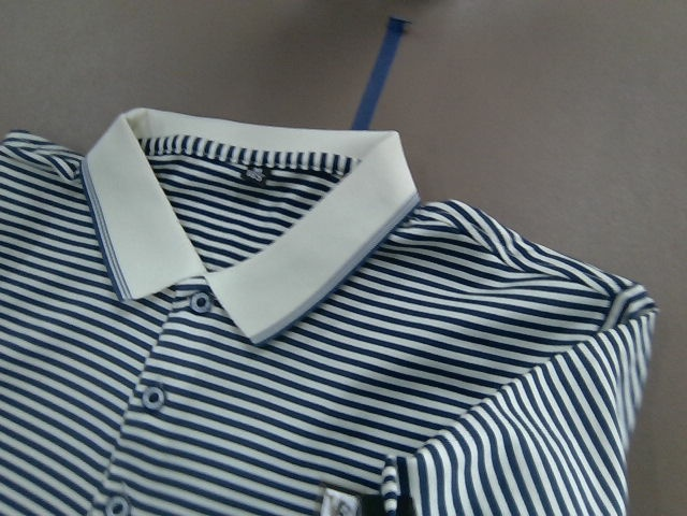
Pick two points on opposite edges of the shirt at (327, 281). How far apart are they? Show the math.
Real size ~ 18.2 cm
Edges: (327, 131), (327, 488)
Size in the image = 488 - 131 = 357 px
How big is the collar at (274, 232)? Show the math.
Real size ~ 15.9 cm
Edges: (94, 216), (379, 242)
Size in the image = sqrt((379 - 94)**2 + (242 - 216)**2) = 286 px
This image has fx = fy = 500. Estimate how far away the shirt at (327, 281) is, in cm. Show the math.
Depth = focal length * real size / size in the image = 500 * 18.2 / 357 = 25.5 cm
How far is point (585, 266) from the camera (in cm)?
23.6
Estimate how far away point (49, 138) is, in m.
0.309
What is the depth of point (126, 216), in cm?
27.3
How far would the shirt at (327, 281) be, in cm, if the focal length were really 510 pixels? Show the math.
Depth = focal length * real size / size in the image = 510 * 18.2 / 357 = 26.0 cm
